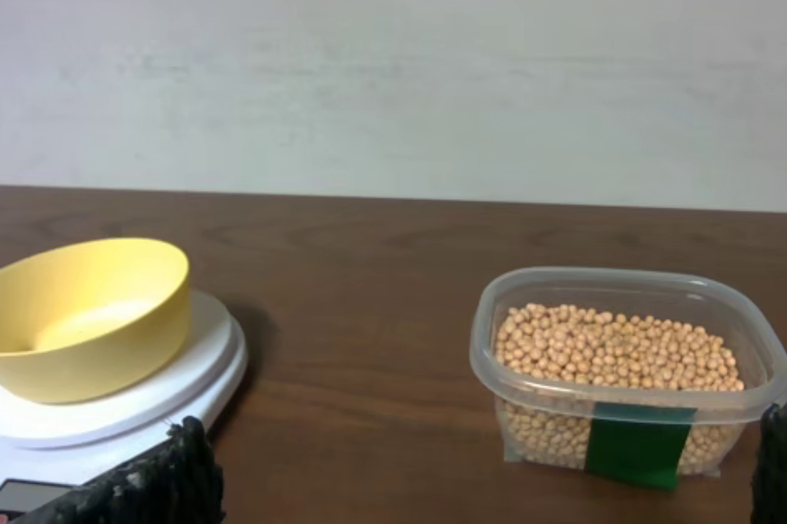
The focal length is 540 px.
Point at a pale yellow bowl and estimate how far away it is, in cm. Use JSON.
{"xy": [69, 321], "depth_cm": 33.6}
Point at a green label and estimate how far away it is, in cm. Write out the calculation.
Location: (638, 444)
Opposite edges: (589, 434), (681, 450)
Size in pixels = sqrt((681 - 589)**2 + (450 - 434)**2) = 93 px
Actual size ~ 4.6 cm
Depth = focal length * actual size / size in pixels = 540 * 4.6 / 93 = 26.7 cm
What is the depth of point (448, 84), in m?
0.548
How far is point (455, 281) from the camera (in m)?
0.474
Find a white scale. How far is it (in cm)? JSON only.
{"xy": [32, 449], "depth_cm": 28.3}
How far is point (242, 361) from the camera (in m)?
0.359
